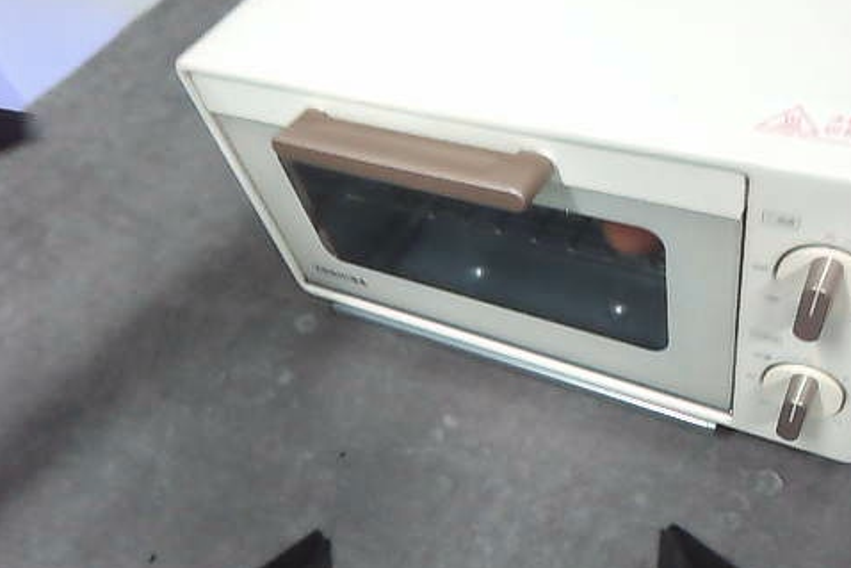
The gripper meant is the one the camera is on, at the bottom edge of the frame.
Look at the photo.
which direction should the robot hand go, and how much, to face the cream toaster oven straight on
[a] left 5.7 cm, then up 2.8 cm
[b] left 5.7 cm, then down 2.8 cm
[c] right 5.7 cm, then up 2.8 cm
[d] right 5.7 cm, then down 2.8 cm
[c]

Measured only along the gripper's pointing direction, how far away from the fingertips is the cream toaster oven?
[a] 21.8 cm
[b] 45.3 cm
[a]

